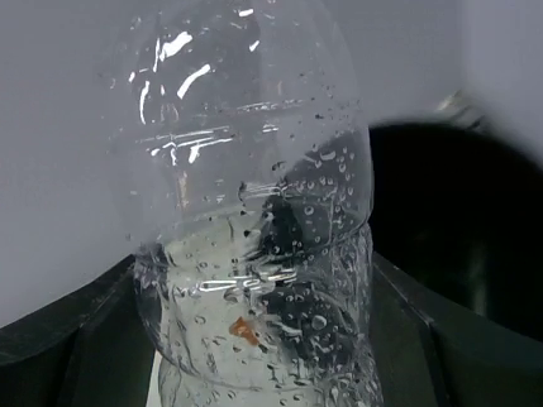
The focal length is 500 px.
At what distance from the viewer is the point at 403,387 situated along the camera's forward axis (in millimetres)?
103

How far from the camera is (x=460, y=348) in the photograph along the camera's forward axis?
7.6 cm

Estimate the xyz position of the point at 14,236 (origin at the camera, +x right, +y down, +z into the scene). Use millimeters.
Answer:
(-300, 39, 572)

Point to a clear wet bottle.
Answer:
(251, 205)

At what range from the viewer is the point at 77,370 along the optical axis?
0.273 ft

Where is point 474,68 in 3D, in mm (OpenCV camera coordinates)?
(231, -154, 569)

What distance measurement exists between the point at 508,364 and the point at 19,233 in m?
0.604

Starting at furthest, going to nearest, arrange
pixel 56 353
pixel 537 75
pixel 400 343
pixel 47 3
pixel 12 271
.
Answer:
pixel 12 271 → pixel 537 75 → pixel 47 3 → pixel 400 343 → pixel 56 353

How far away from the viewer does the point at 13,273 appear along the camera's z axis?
60.6 cm

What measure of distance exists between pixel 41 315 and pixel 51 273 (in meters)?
0.596

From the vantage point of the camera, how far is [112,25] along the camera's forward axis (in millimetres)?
470

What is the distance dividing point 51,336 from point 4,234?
1.821 ft

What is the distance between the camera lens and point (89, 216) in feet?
1.981

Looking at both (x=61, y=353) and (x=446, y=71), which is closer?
(x=61, y=353)

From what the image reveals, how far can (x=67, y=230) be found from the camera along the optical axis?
60.3cm

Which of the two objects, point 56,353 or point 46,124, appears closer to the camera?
point 56,353

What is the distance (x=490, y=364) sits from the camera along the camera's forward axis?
0.065 meters

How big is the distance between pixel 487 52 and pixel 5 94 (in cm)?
49.5
